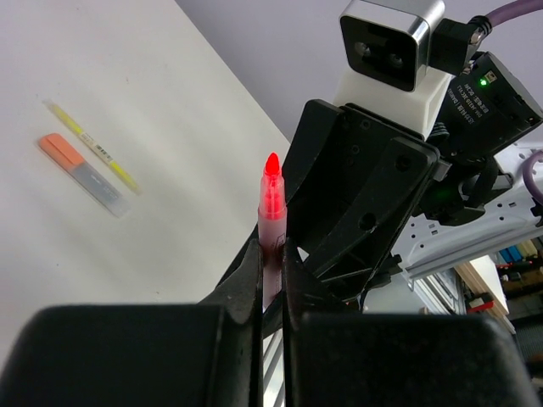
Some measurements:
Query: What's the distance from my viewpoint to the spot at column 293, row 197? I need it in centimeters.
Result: 18.7
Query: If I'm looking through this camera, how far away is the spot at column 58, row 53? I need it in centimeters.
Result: 43.6
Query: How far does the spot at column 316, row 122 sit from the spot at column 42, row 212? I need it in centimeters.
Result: 30.3
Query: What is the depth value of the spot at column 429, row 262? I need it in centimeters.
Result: 83.8
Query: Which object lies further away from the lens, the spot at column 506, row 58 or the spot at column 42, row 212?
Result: spot at column 506, row 58
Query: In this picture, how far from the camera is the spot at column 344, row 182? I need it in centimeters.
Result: 19.5
